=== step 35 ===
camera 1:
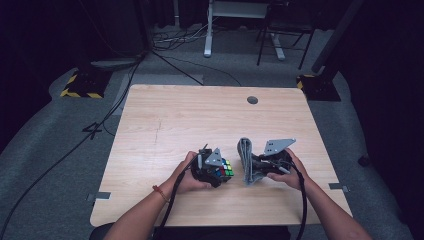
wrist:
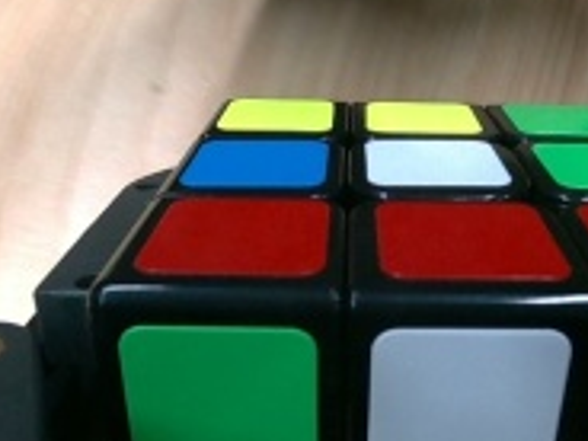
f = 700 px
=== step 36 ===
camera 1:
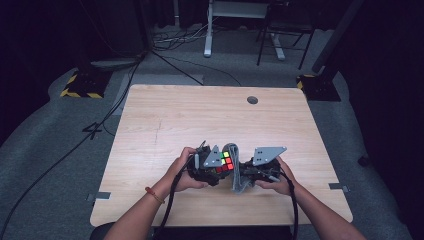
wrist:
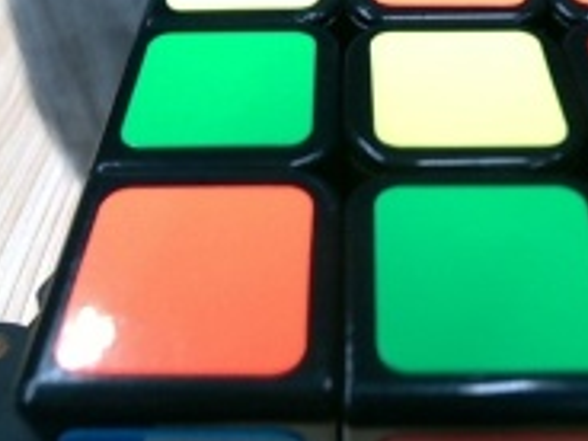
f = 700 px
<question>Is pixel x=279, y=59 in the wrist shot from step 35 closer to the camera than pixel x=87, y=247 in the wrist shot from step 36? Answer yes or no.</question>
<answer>No.</answer>
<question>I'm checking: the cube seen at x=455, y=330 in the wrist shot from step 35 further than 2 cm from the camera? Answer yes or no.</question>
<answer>Yes.</answer>
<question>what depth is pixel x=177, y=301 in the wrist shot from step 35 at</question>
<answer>6.3 cm.</answer>
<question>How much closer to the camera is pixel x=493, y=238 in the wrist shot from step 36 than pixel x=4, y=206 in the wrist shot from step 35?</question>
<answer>10.7 cm.</answer>
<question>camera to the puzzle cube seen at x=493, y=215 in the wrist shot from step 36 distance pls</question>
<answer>6.0 cm.</answer>
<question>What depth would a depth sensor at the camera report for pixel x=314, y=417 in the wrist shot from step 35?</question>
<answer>6.5 cm.</answer>
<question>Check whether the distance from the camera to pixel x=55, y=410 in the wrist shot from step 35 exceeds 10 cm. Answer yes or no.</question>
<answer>No.</answer>
